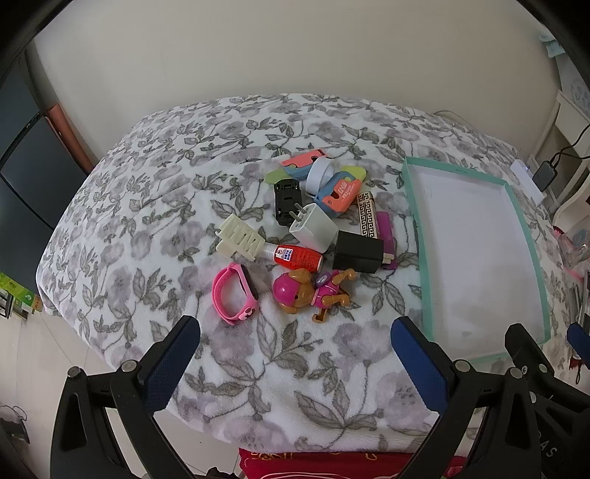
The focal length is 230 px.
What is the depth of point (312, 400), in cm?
19.4
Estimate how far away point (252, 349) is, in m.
0.224
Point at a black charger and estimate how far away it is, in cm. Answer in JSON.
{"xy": [356, 251], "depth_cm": 22.6}
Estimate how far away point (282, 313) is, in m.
0.240
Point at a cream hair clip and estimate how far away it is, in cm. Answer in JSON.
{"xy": [242, 238], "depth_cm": 25.0}
